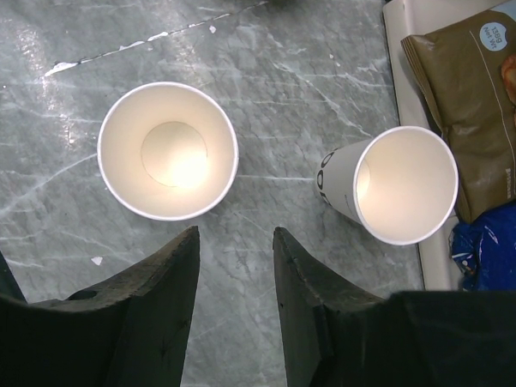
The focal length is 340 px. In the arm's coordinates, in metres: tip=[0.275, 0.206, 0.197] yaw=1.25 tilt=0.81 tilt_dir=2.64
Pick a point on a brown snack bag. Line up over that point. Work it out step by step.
Brown snack bag: pixel (463, 62)
Where the gripper would land: (209, 197)
Error right in the picture ≈ 0.224 m
Error up in the picture ≈ 0.124 m
Picture right, in the arm's axes = (cos(yaw), sin(yaw)) = (cos(1.25), sin(1.25)) = (0.315, 0.949)
Picture up, in the arm's axes = (-sin(yaw), cos(yaw)) = (-0.949, 0.315)
Move = error right × picture right + error up × picture up = 0.224 × (0.315, 0.949) + 0.124 × (-0.949, 0.315) = (-0.047, 0.252) m
Goal = tip + move = (0.275, 0.206) + (-0.047, 0.252) = (0.228, 0.458) m
Length of the move = √((-0.047)² + 0.252²) = 0.256 m
Already lined up (within 0.02 m)? 0.256 ≥ 0.02, so no
